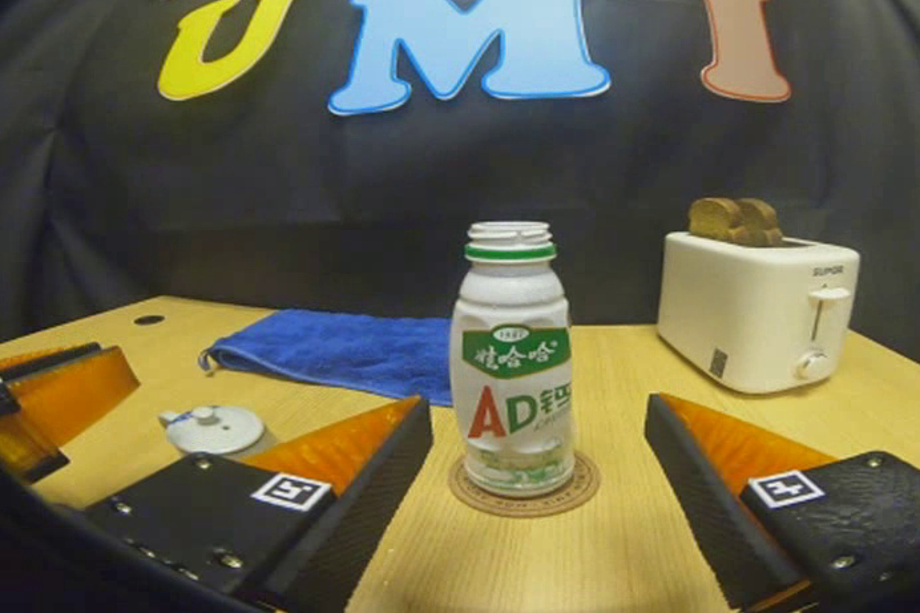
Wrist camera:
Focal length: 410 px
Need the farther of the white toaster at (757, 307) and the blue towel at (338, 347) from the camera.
the blue towel

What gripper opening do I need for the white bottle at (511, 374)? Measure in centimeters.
5.7 cm

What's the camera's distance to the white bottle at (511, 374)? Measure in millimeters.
176 mm

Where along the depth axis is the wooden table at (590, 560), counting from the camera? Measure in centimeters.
14.6 cm

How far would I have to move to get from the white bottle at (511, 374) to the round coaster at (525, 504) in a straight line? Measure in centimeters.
10.3 cm

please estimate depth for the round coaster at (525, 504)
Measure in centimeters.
19.5 cm

